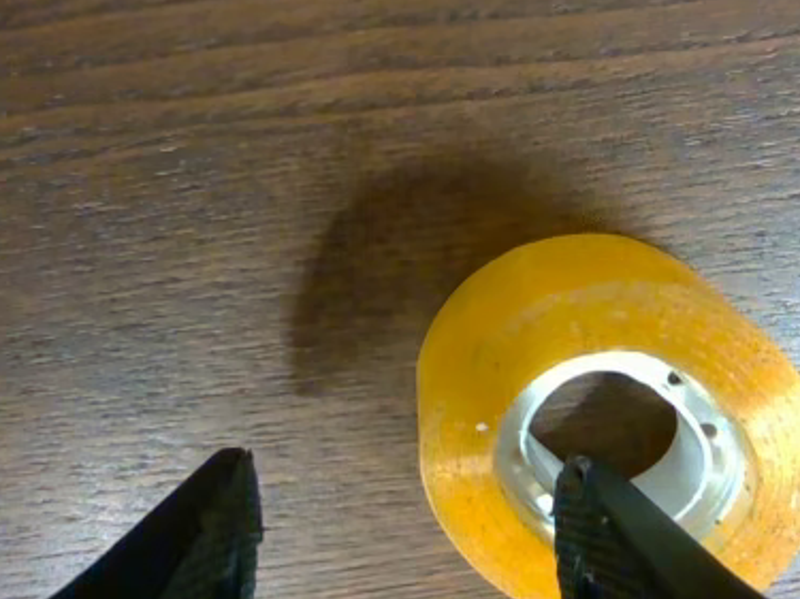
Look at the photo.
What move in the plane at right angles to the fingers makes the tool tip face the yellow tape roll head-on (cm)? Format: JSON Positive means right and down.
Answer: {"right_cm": 2, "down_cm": -3}
